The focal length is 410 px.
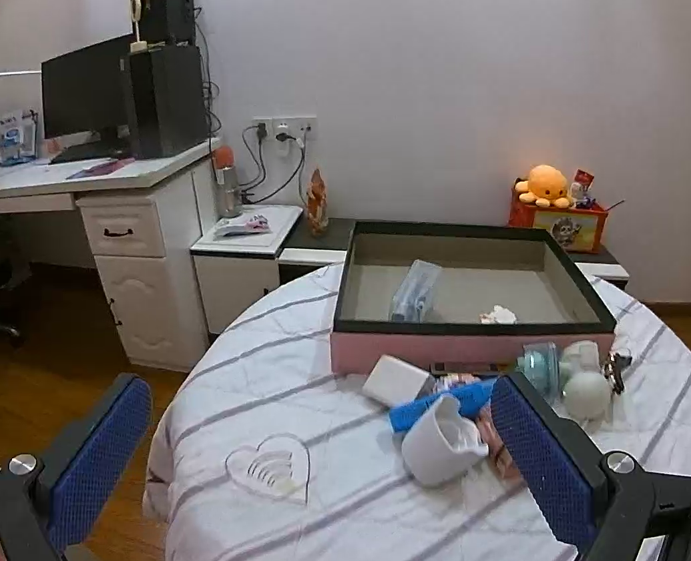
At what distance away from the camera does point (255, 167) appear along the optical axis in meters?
1.513

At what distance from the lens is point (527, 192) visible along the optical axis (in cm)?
128.5

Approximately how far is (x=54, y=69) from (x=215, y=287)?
117.8cm

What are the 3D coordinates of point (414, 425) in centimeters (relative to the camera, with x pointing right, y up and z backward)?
(5.1, -10.6, -28.7)

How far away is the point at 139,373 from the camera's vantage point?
53.68 inches

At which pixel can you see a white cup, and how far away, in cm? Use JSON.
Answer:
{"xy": [444, 442], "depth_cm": 25.9}

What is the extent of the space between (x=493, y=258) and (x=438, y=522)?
40.0cm

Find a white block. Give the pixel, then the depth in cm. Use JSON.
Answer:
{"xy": [394, 379], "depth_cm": 34.2}

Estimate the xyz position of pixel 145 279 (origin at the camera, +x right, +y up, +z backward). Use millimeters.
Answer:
(-625, -2, -1190)

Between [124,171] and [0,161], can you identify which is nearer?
[124,171]

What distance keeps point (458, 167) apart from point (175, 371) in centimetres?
127.5

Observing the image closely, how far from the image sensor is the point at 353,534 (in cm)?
23.8

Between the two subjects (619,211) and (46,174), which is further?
(619,211)

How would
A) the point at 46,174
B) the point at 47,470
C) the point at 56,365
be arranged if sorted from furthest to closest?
the point at 56,365 > the point at 46,174 > the point at 47,470

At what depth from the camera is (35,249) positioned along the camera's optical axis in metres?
1.931

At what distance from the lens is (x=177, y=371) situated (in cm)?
138.4

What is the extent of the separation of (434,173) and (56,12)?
1862 mm

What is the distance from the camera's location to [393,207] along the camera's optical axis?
1.537 metres

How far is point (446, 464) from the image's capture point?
25.8cm
